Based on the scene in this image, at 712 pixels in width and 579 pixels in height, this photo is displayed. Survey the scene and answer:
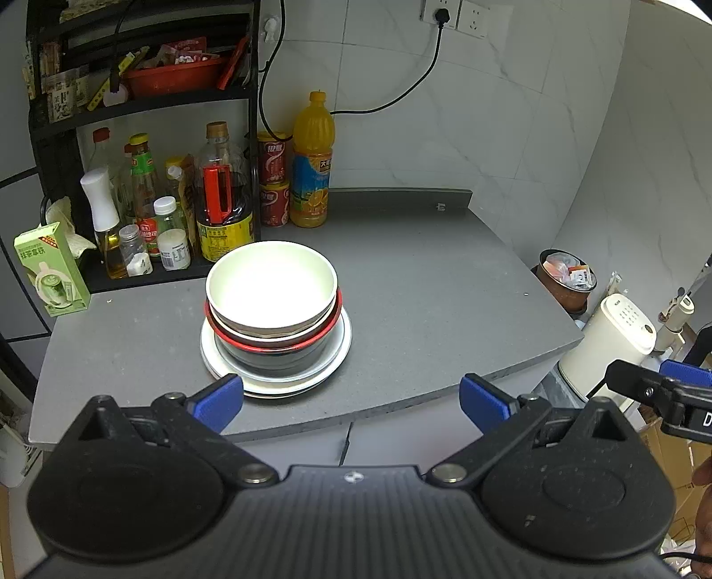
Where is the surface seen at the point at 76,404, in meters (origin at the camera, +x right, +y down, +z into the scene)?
(-0.375, 0.144, 0.317)

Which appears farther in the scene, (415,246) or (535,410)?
(415,246)

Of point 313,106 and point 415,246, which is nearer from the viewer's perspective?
point 313,106

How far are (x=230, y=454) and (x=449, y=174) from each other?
0.84 meters

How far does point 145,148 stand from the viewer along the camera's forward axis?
413 mm

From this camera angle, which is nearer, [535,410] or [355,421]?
[535,410]

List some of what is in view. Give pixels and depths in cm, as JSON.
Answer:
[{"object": "orange juice bottle", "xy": [311, 165], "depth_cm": 57.4}, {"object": "white bowl", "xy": [271, 281], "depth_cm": 41.0}, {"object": "red-rimmed bowl", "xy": [273, 354], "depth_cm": 34.1}, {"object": "tabletop", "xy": [422, 285], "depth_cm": 58.6}]

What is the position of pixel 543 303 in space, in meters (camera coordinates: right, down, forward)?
(0.388, 0.012, 0.597)

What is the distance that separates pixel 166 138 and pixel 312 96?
11.40 inches

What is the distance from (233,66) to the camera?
34.8 centimetres

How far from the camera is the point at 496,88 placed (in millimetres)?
636

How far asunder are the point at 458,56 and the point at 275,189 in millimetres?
500

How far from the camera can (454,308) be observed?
0.55 meters

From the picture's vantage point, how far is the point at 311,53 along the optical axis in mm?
495

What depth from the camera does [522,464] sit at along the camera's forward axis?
0.189 ft

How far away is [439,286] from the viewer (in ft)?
1.93

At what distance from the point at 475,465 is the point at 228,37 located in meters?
0.64

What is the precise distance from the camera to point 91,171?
374 mm
